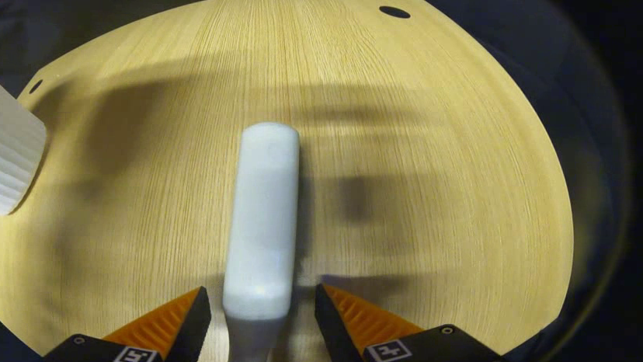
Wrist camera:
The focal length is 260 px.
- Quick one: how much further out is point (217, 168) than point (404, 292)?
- 23 millimetres
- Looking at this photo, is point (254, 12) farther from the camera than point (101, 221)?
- yes
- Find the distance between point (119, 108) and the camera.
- 187 millimetres
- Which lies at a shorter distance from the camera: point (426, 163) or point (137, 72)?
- point (426, 163)
